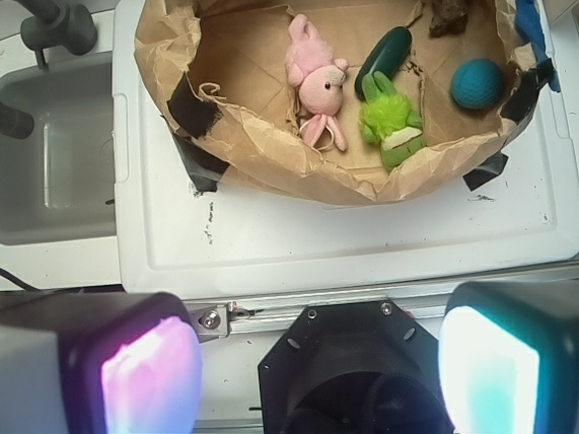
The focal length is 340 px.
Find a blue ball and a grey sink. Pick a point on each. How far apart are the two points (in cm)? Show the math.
Blue ball: at (478, 82), depth ≈ 25.8 cm
Grey sink: at (51, 151), depth ≈ 36.8 cm
Offset in the image plane ≈ 43.4 cm
Depth offset = 36.8 − 25.8 = 11.0 cm
Distance = √(offset in the image plane² + depth offset²) = √(43.4² + 11.0²) = 44.8 cm
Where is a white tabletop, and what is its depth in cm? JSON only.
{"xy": [335, 242], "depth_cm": 28.7}
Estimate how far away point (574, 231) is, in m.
0.276
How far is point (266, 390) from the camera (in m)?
0.261
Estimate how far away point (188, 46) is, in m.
0.199
